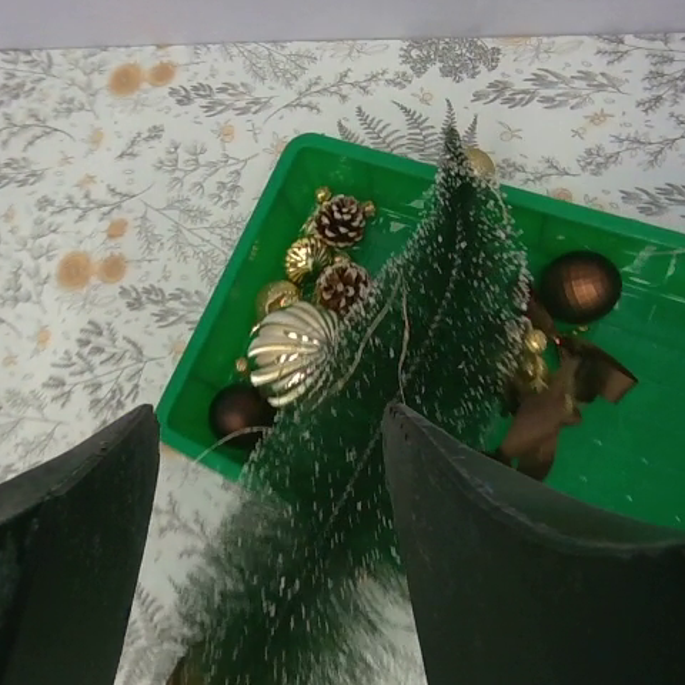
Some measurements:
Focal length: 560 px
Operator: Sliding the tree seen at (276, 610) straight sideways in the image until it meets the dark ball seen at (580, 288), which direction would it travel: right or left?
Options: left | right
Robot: right
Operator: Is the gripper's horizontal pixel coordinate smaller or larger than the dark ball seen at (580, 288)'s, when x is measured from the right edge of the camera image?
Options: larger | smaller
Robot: larger
